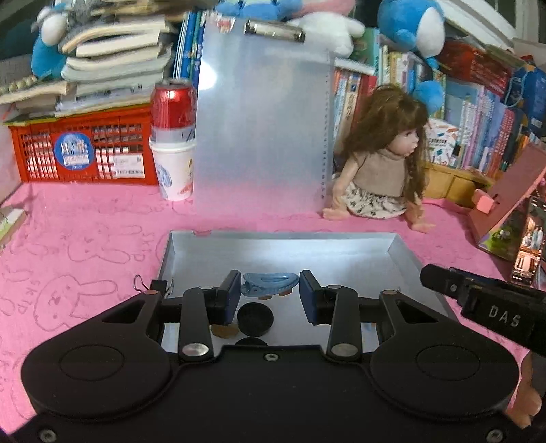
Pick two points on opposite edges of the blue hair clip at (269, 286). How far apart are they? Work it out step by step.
Actual size ≈ 1.6 cm
Edges: (269, 273), (269, 298)
Size in the image = 298 − 273 = 25 px
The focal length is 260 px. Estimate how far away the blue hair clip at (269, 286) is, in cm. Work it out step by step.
Distance from the camera = focal length × actual size ÷ size in the image = 260 × 1.6 ÷ 25 = 16.6 cm
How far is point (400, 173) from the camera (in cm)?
39.9
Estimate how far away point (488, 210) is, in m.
0.380
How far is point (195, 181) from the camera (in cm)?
36.1
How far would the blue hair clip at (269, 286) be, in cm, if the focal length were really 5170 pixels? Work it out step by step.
Distance from the camera = focal length × actual size ÷ size in the image = 5170 × 1.6 ÷ 25 = 330.9 cm
